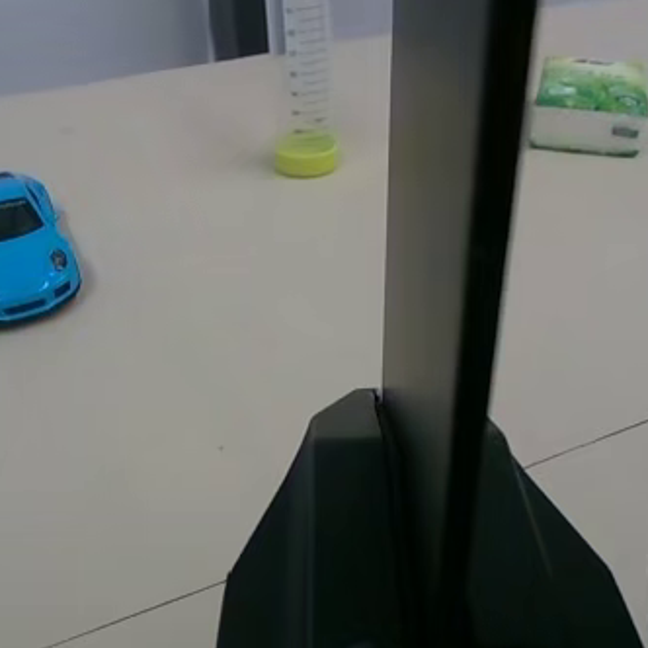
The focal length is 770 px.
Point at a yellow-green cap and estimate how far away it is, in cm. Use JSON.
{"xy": [305, 155], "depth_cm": 36.8}
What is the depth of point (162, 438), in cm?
22.8
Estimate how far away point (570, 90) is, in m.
0.380
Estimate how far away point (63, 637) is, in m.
0.176
